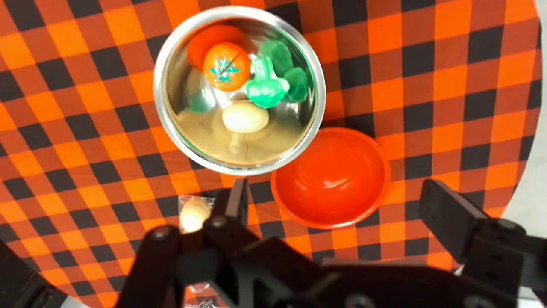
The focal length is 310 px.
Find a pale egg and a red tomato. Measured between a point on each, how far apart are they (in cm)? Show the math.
Pale egg: at (245, 117), depth ≈ 41.6 cm
Red tomato: at (227, 68), depth ≈ 37.0 cm
Gap across the image ≈ 5.5 cm
Depth gap = 41.6 - 37.0 = 4.6 cm
Total distance = sqrt(gap across the image^2 + depth gap^2) = sqrt(5.5^2 + 4.6^2) = 7.2 cm
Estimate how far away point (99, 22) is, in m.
0.403
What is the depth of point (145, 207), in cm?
53.4
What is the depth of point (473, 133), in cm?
44.4
